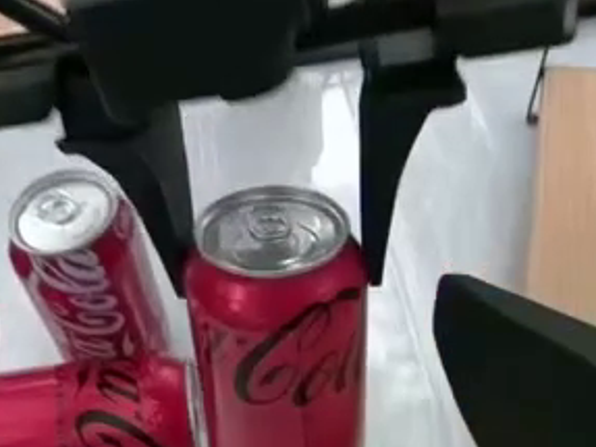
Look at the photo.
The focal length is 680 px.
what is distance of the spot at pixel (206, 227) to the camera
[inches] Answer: ~9.7 inches
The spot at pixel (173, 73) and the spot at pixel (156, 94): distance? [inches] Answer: ~0.3 inches
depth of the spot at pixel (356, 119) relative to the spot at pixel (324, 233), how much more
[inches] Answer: ~11.2 inches
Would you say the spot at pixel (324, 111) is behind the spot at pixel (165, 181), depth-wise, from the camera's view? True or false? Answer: True
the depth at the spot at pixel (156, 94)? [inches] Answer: ~6.3 inches
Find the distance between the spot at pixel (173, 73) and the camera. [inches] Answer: ~6.2 inches
